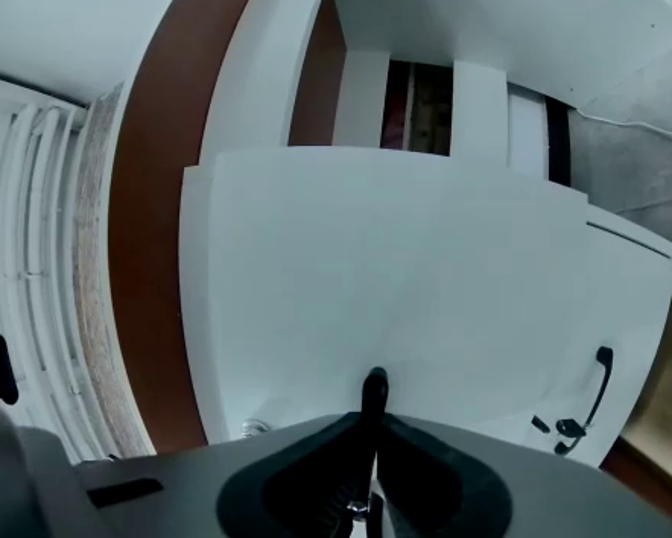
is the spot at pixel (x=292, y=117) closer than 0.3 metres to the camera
Yes.

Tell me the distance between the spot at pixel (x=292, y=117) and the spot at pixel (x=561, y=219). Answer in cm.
About 21.0 centimetres.

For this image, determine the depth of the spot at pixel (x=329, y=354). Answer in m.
Maybe 0.154 metres.

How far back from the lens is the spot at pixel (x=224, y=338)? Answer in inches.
Maybe 6.8 inches.

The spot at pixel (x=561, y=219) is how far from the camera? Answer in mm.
About 112 millimetres from the camera.

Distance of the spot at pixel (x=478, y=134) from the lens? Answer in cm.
It's 46.8 centimetres away.

